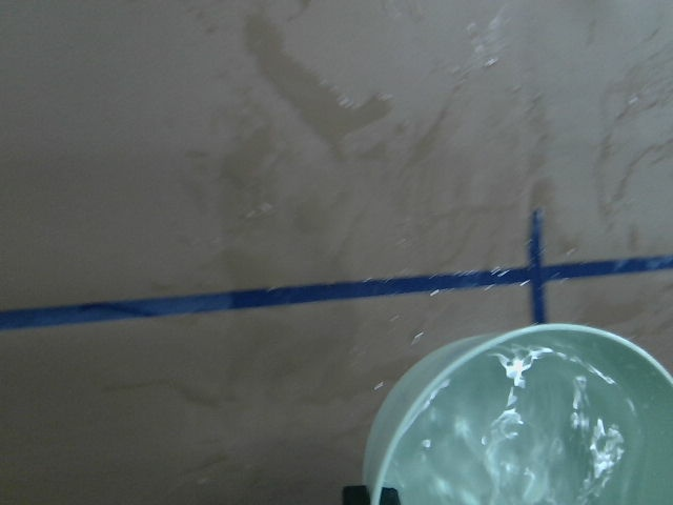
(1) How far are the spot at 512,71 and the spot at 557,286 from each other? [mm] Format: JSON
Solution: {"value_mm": 134}
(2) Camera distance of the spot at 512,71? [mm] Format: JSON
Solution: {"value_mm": 292}
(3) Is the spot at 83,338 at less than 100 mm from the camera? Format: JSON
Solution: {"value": false}
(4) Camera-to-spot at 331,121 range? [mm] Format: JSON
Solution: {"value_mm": 270}
